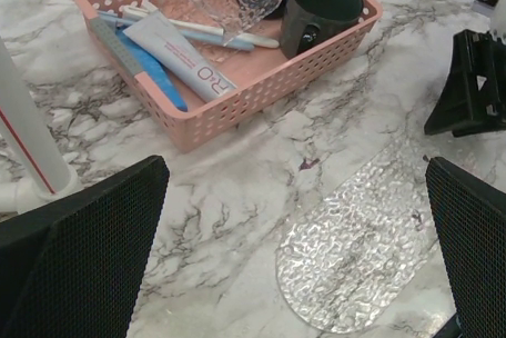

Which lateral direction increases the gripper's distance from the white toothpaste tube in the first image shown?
right
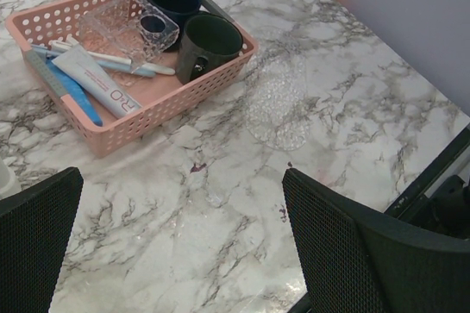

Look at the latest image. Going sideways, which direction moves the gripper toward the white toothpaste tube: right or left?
left
